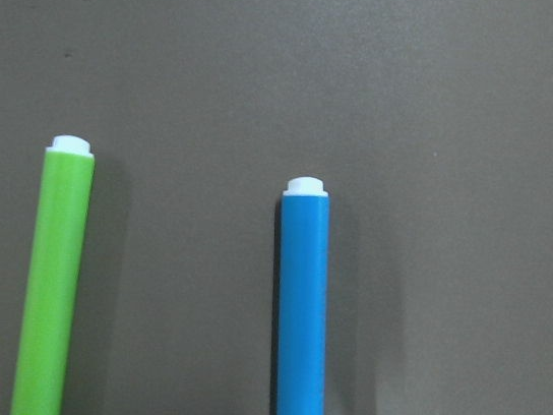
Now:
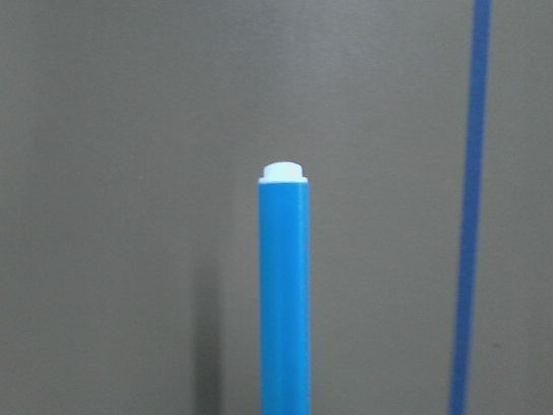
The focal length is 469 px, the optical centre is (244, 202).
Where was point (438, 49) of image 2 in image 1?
out of view
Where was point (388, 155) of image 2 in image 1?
out of view
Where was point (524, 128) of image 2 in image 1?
out of view
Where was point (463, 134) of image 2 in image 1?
out of view
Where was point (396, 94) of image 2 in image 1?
out of view
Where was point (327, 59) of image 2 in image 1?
out of view
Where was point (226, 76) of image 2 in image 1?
out of view
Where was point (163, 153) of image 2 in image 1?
out of view
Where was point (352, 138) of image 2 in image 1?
out of view
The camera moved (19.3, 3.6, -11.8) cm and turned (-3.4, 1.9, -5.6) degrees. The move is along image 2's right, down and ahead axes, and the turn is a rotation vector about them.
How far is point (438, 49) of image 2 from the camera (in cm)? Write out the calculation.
In image 1: out of view, so can't triangulate
Depth by eye ≈ 27.8 cm
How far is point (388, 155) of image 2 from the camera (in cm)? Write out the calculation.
In image 1: out of view, so can't triangulate
Depth by eye ≈ 27.6 cm
